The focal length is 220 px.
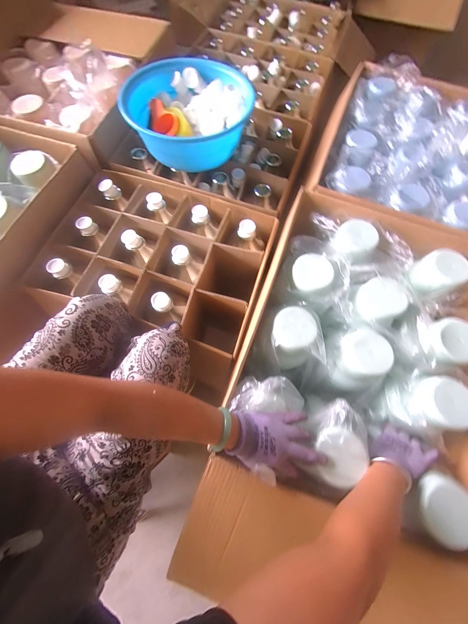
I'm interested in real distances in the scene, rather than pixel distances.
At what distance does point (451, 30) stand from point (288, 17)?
2.399 ft

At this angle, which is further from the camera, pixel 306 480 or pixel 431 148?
pixel 431 148

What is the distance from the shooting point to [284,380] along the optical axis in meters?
0.440

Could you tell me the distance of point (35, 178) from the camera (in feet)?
2.038

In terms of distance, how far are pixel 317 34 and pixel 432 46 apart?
1.883 feet

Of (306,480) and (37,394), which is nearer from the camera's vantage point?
(37,394)

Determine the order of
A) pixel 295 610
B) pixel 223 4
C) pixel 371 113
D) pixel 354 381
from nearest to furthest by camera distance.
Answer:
1. pixel 295 610
2. pixel 354 381
3. pixel 371 113
4. pixel 223 4

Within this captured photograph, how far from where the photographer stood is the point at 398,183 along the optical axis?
65.7 centimetres

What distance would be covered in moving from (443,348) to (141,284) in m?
0.719

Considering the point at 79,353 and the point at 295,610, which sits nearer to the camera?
the point at 295,610

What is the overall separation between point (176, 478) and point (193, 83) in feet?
4.025

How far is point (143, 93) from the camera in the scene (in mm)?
662

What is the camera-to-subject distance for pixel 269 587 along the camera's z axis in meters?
0.202

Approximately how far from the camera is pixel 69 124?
27.13 inches

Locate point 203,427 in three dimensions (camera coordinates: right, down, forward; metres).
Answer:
(-0.047, 0.179, 0.337)

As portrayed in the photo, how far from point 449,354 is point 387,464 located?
28.1 centimetres

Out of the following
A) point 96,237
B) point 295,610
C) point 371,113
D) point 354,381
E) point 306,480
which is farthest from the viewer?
point 371,113

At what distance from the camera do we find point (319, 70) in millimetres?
883

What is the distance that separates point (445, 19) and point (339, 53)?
0.629 metres

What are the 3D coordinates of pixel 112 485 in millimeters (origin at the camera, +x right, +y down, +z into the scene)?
(-201, 288, 358)

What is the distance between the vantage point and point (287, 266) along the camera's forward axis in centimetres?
60.3

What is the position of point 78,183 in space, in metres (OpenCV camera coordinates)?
(-0.474, -0.388, 0.671)

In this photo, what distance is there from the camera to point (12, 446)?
20.6cm
